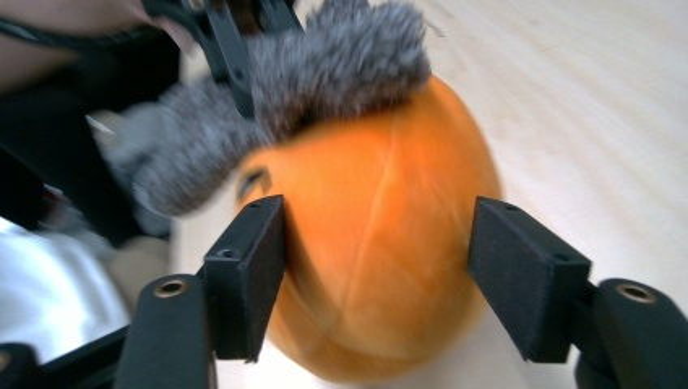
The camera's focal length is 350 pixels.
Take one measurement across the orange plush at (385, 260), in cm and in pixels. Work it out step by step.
True size ≈ 8.2 cm
Endpoints: (330, 120), (425, 361)
Apparent size = √((425 − 330)² + (361 − 120)²) = 259 px
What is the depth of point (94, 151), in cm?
41.1
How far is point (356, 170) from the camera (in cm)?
11.1
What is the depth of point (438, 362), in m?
0.17
